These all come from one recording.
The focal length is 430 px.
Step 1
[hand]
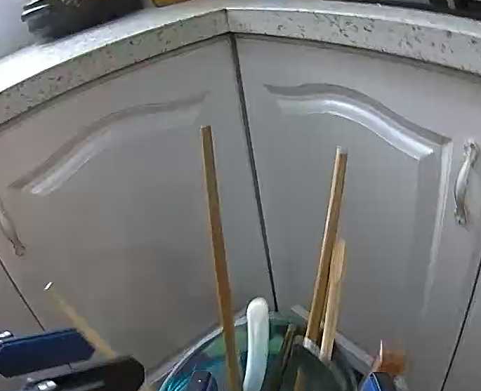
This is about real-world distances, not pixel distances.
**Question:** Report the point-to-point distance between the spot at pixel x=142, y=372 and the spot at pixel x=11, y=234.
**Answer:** That's roughly 475 millimeters.

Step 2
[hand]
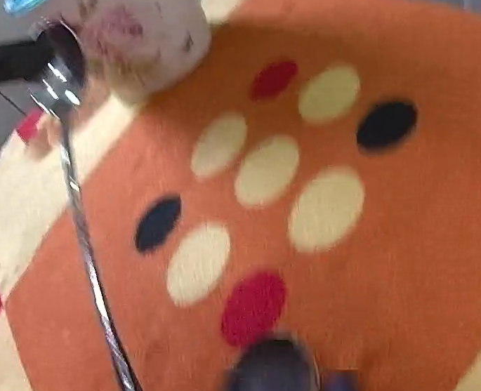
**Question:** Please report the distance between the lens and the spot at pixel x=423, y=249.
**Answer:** Looks like 159 millimeters.

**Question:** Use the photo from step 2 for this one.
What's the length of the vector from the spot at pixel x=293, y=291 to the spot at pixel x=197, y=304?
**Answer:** approx 46 millimeters

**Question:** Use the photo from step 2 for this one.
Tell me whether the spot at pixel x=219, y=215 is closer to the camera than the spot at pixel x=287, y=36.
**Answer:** yes

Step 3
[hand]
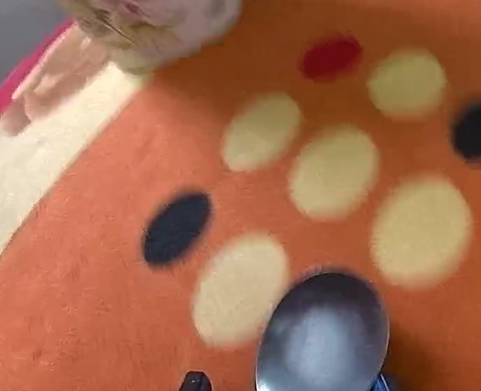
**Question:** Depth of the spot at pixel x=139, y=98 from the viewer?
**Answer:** I'd say 226 millimeters.

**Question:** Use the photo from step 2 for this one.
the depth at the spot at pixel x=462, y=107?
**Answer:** 186 millimeters.

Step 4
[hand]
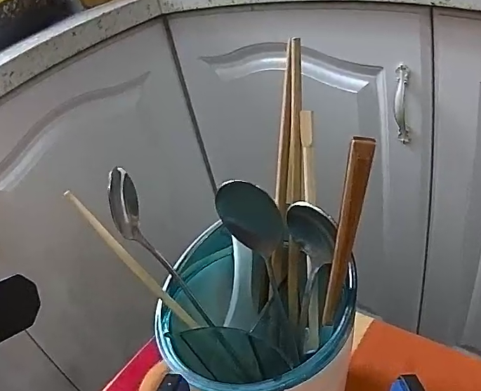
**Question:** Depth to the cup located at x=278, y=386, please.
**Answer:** Somewhere near 198 millimeters.

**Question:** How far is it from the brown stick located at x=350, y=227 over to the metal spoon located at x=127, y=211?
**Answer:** Around 120 millimeters.

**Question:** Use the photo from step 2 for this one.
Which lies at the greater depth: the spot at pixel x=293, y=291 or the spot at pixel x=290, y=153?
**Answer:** The spot at pixel x=290, y=153, I'd say.

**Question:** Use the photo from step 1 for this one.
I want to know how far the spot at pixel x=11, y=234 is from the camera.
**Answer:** Approximately 553 millimeters.

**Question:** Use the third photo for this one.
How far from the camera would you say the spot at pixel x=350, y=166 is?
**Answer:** It's roughly 157 millimeters from the lens.

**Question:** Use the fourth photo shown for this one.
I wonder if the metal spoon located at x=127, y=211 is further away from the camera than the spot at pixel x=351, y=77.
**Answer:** no

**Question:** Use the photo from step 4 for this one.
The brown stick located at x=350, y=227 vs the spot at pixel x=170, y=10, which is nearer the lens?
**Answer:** The brown stick located at x=350, y=227, by the look of it.

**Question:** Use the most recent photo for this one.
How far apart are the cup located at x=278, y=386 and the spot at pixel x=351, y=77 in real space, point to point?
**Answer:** Just about 446 millimeters.

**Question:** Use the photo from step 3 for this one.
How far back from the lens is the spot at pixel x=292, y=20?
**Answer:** It's about 222 millimeters away.

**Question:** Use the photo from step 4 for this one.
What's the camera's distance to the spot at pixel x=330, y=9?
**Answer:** That's 500 millimeters.

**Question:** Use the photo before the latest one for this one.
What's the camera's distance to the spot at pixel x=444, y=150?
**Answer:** About 147 millimeters from the camera.

